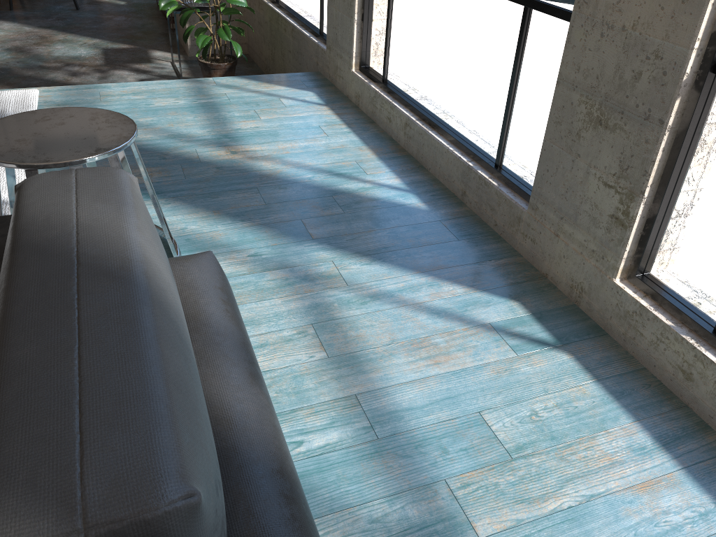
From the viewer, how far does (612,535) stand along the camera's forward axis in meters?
1.34

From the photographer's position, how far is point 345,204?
101 inches

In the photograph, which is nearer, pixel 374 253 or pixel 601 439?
pixel 601 439

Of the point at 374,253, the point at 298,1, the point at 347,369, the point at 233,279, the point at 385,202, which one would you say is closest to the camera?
the point at 347,369

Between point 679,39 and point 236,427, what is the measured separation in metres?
1.38

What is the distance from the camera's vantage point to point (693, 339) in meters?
1.65

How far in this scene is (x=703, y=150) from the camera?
1590mm

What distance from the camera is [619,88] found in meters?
1.72

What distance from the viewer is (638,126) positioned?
168 cm

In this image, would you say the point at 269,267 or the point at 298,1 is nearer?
the point at 269,267

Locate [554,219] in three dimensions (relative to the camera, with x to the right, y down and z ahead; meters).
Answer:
(0.66, -0.17, 2.08)

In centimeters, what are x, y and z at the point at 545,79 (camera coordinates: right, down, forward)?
(64, -65, 212)

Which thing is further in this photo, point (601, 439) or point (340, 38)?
point (340, 38)

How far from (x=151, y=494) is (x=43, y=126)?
1598 millimetres

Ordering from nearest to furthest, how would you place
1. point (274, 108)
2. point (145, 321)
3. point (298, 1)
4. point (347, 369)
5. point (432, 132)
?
point (145, 321) < point (347, 369) < point (432, 132) < point (274, 108) < point (298, 1)

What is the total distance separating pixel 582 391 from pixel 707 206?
1.92 ft

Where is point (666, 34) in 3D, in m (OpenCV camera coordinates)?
(0.77, -0.59, 1.55)

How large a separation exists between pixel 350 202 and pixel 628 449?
145 centimetres

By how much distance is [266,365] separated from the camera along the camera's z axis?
1.73 m

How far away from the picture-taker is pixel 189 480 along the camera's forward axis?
0.62m

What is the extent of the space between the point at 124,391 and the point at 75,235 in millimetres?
366

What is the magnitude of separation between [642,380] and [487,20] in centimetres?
145

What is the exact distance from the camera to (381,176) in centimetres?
281
